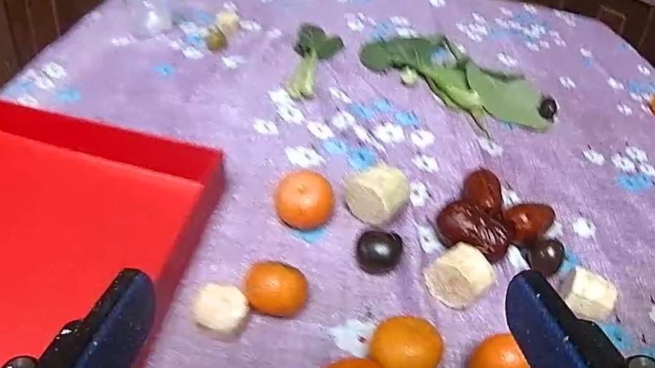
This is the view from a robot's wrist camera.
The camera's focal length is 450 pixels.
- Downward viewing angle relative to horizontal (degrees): 42°
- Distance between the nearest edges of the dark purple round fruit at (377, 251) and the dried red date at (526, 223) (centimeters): 7.5cm
